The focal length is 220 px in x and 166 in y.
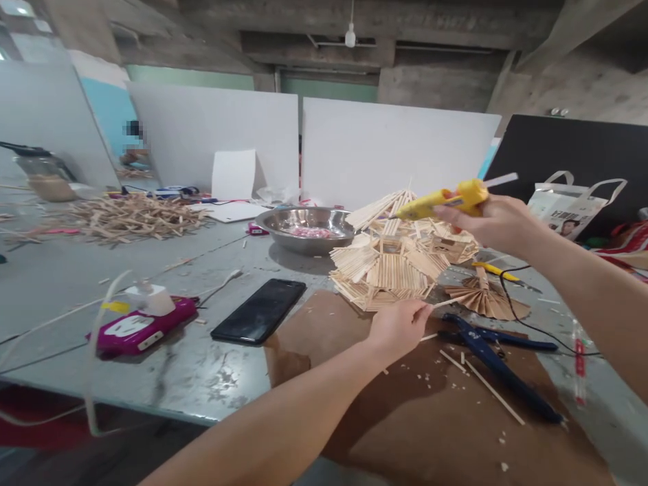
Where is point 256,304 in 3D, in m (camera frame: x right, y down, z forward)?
(-0.112, 0.142, 0.416)

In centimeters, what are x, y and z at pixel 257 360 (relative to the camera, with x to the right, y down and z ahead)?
(-8.4, 20.8, 32.0)

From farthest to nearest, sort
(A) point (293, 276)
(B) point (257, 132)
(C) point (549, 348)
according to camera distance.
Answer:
(B) point (257, 132)
(A) point (293, 276)
(C) point (549, 348)

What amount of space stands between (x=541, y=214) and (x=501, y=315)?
2.241 feet

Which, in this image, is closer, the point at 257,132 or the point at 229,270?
the point at 229,270

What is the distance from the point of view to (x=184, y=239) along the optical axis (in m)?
0.710

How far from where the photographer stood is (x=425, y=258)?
0.382 meters

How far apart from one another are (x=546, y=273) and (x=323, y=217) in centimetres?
60.6

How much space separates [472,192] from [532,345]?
0.376 metres

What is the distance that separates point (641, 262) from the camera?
48.5 centimetres

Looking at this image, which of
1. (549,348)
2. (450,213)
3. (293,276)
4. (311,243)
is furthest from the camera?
(311,243)

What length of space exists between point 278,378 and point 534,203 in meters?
1.089

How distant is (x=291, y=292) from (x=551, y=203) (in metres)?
0.983

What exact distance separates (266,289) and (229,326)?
104 millimetres

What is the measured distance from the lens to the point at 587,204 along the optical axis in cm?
57.2

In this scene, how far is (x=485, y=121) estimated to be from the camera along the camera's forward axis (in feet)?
2.354

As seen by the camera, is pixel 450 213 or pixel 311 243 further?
pixel 311 243

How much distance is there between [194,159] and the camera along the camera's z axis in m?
1.221

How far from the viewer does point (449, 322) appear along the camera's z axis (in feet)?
1.138

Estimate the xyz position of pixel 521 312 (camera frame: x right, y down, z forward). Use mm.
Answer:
(398, 189, 366)

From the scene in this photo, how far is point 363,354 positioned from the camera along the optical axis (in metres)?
0.236

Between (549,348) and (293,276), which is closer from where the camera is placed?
(549,348)

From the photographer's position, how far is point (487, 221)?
6.42 inches
